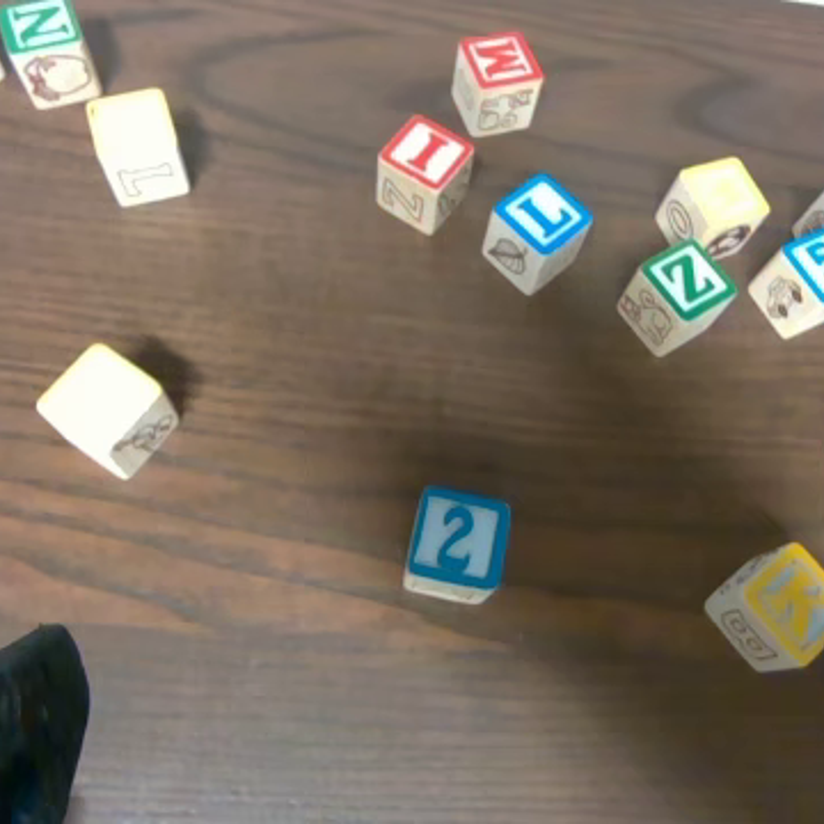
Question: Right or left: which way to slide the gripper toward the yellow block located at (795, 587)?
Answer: right

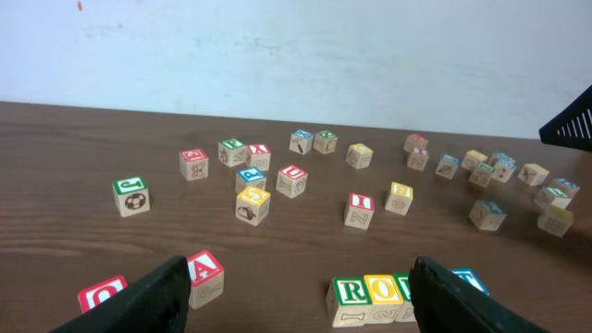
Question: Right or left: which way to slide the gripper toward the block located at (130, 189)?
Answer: left

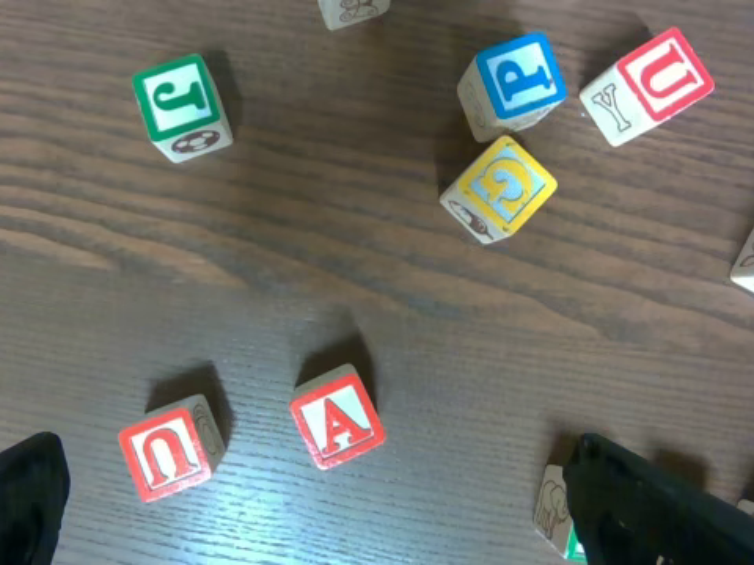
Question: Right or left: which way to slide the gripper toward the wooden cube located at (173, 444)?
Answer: left

